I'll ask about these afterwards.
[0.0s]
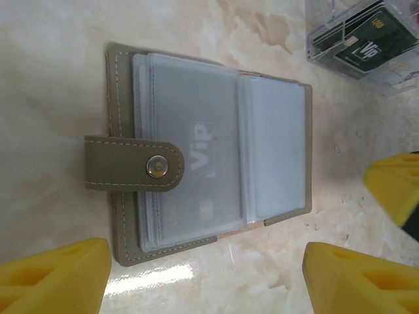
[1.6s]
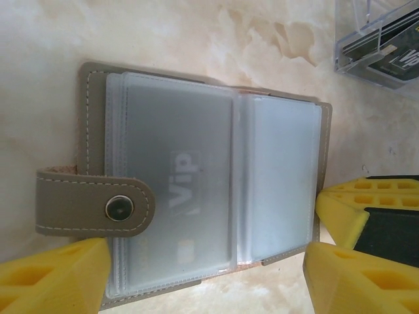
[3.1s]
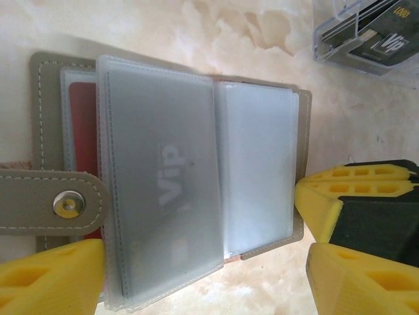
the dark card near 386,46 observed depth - 0.191 metres.
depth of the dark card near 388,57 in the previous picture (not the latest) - 0.190 metres.
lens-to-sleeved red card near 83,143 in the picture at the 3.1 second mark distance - 0.104 metres.
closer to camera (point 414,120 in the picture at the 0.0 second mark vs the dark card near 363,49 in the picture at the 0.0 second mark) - The dark card near 363,49 in the picture at the 0.0 second mark.
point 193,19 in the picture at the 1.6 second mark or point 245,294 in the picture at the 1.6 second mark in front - Point 193,19 in the picture at the 1.6 second mark.
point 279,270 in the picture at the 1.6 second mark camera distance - 0.170 metres.
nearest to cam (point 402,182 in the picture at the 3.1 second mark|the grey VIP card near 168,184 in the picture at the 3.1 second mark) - The grey VIP card near 168,184 in the picture at the 3.1 second mark.
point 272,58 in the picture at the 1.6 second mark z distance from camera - 0.161 metres.
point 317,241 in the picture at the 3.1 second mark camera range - 0.150 metres.
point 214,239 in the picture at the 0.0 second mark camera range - 0.150 metres.
